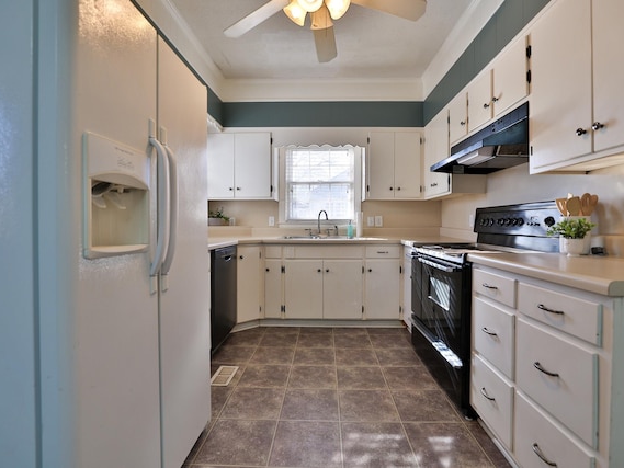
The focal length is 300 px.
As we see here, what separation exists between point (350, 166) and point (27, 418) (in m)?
3.34

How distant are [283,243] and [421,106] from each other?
2222 mm

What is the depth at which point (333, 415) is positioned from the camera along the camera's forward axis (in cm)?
168

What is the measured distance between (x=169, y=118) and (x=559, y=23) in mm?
1757

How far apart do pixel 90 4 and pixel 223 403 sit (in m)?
1.89

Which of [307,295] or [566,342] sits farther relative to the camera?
[307,295]

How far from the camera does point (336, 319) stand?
3116 mm

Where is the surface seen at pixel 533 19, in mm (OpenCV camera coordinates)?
(1170, -1134, 1532)

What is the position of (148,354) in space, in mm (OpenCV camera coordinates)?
(-549, 407, 1052)

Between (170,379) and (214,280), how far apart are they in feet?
3.93

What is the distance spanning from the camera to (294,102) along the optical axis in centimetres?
352

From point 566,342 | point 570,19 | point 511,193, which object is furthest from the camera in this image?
point 511,193

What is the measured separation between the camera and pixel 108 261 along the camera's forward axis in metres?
0.86

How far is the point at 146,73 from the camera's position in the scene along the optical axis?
1.03 metres

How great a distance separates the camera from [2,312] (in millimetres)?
748

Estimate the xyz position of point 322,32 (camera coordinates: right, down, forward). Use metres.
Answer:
(0.08, -1.34, 2.01)

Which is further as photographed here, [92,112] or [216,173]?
[216,173]

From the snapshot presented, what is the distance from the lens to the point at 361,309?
10.1 feet

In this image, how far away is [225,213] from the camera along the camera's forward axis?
12.2 ft

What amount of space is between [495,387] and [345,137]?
113 inches

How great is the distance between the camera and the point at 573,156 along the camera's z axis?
128cm

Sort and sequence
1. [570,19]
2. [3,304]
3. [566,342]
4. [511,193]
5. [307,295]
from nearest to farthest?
[3,304] → [566,342] → [570,19] → [511,193] → [307,295]

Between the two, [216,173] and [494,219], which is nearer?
[494,219]
